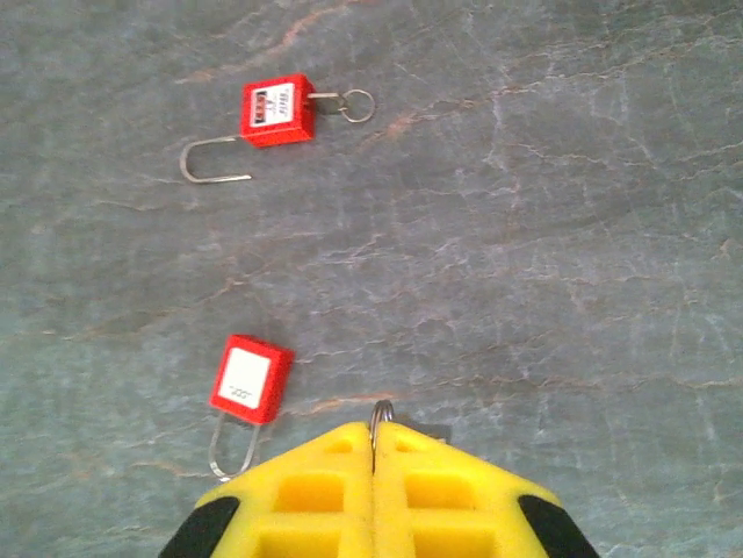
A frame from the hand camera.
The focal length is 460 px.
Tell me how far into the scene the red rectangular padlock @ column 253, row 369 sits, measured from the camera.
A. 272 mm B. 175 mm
A
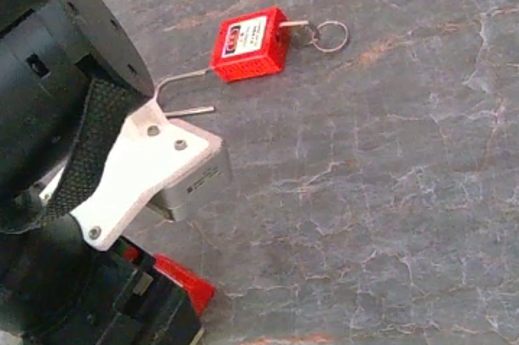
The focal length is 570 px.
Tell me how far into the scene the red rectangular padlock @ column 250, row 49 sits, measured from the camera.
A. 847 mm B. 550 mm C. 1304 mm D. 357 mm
D
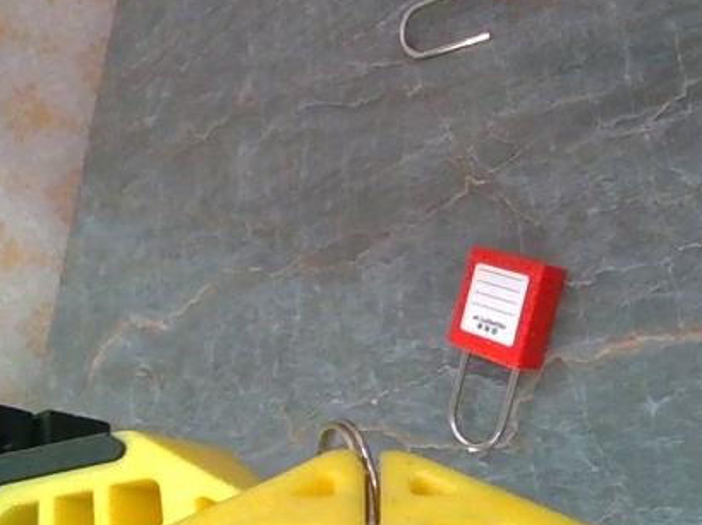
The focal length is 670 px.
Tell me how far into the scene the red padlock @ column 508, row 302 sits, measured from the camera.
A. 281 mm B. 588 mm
A
